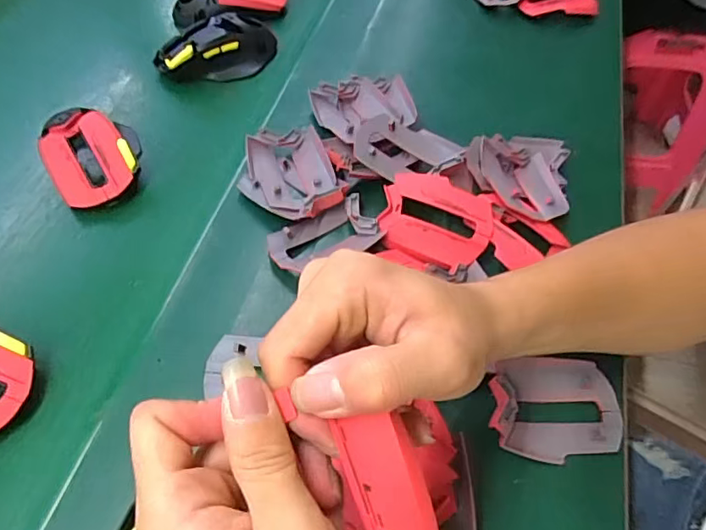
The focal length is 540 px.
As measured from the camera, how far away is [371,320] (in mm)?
208

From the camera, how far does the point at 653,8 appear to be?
0.959 meters

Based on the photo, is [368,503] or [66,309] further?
[66,309]

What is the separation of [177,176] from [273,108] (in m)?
0.109

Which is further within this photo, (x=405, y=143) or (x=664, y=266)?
(x=405, y=143)

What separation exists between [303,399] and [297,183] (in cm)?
25.8

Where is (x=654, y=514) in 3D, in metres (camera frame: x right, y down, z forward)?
(0.218, 0.180, 0.395)

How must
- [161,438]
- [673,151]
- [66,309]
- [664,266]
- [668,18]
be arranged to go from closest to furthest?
[161,438] < [664,266] < [66,309] < [668,18] < [673,151]

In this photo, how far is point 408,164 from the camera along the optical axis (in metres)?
0.428

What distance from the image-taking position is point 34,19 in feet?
2.054

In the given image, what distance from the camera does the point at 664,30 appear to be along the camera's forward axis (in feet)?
3.230

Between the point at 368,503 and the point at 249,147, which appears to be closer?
the point at 368,503

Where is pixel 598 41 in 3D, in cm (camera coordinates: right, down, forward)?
(24.5, -22.3, 55.7)

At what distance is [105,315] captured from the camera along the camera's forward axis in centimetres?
36.6

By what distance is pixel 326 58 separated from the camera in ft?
1.720

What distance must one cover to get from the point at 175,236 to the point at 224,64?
188mm

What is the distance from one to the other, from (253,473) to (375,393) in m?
0.048

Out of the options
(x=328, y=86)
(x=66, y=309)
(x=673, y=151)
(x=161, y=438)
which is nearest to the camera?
(x=161, y=438)

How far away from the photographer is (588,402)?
0.335 metres

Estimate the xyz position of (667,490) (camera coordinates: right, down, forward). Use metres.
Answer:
(0.234, 0.168, 0.408)

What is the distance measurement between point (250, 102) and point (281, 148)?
3.56 inches

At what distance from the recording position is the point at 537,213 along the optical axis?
397mm

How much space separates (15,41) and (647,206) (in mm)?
1186
